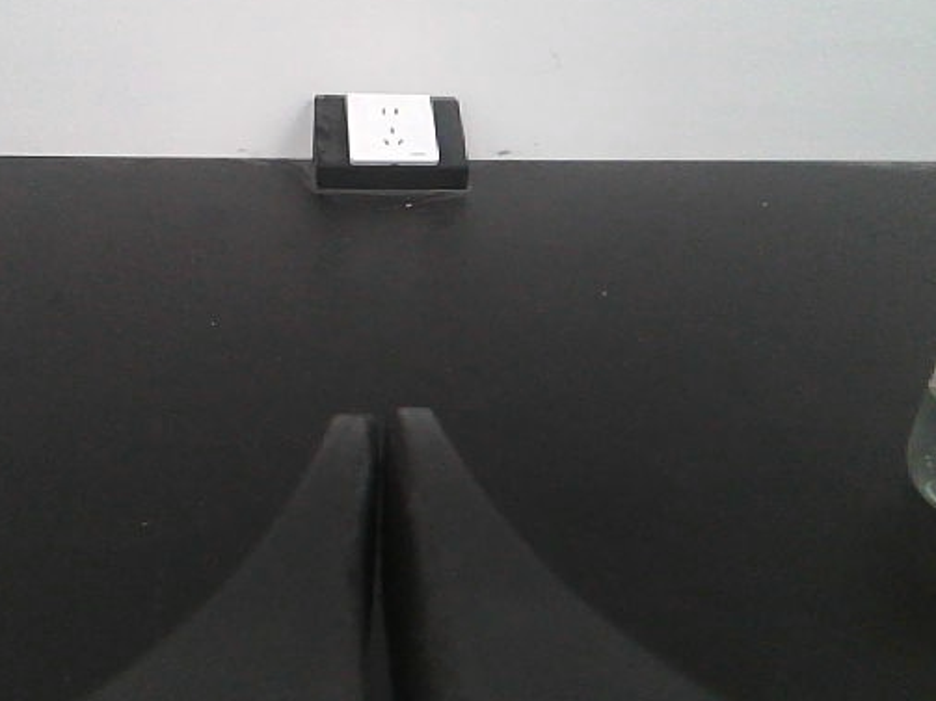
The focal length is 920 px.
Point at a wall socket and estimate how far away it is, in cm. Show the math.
Pixel: (389, 127)
Edges: (348, 129), (434, 129)
Size in pixels = 434 - 348 = 86 px
Actual size ≈ 8.4 cm
Distance = focal length × actual size / size in pixels = 920 × 8.4 / 86 = 89.9 cm
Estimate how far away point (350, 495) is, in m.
0.093
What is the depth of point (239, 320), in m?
0.636
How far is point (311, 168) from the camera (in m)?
0.919
